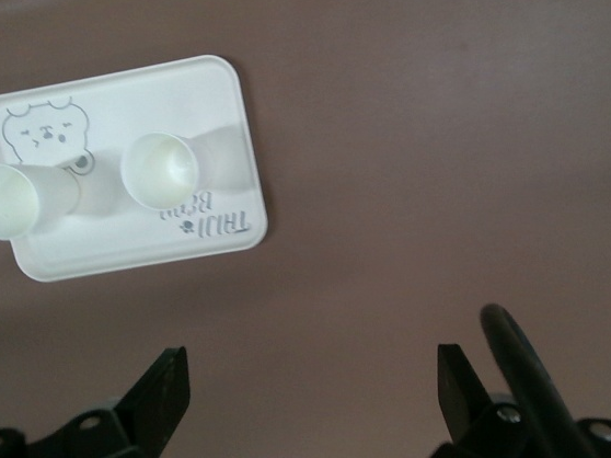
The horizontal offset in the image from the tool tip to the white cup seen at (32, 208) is 29.7 cm left.
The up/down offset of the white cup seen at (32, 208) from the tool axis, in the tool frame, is 1.7 cm up.
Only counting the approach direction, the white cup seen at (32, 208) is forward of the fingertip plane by 26.6 cm.
